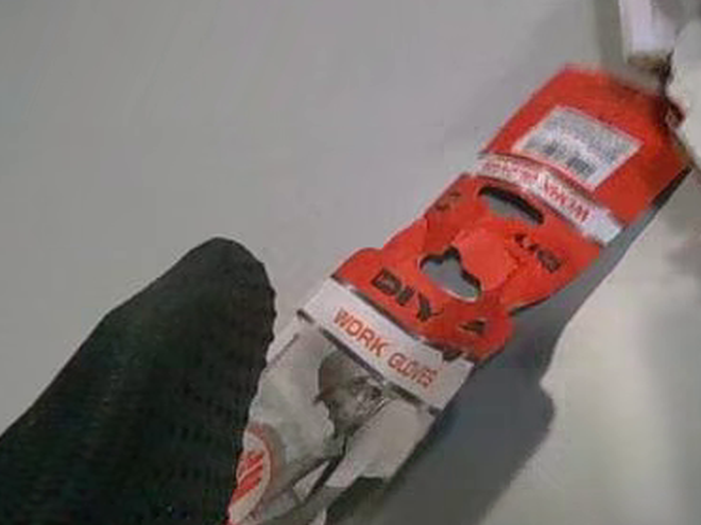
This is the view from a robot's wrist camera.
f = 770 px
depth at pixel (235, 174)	24 cm
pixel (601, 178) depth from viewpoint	17 cm
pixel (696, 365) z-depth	14 cm
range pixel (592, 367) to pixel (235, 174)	13 cm
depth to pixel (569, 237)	16 cm
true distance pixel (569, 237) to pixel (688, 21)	6 cm
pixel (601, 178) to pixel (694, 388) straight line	5 cm
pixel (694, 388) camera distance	14 cm
